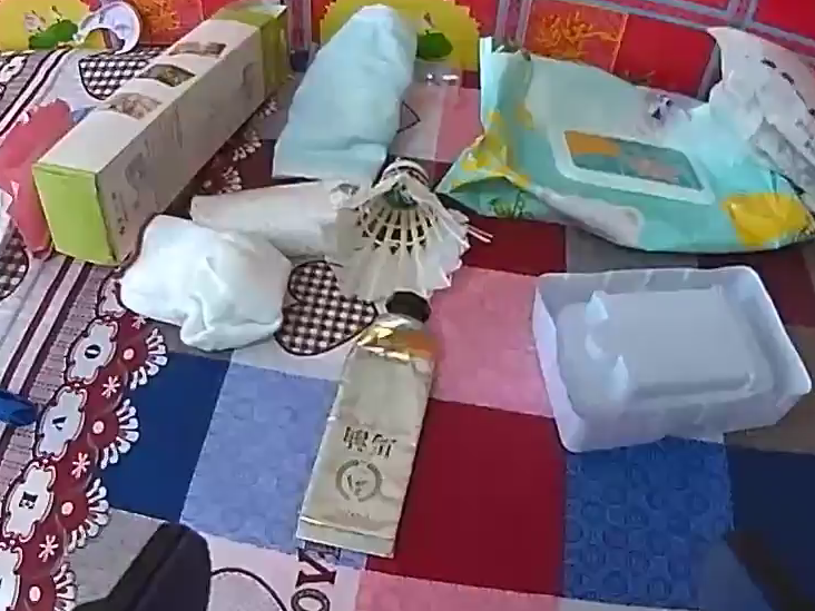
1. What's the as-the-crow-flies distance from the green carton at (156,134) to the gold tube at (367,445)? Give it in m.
Around 0.179 m.
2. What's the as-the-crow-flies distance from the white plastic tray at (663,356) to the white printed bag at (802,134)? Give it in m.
Around 0.154 m.
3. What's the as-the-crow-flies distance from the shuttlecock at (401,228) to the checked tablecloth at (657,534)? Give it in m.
Around 0.181 m.
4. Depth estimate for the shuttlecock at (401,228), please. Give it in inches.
Around 12.7 in.
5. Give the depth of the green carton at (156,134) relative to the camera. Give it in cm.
Around 29.3 cm.
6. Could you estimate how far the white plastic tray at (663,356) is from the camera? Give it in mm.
Around 276 mm.
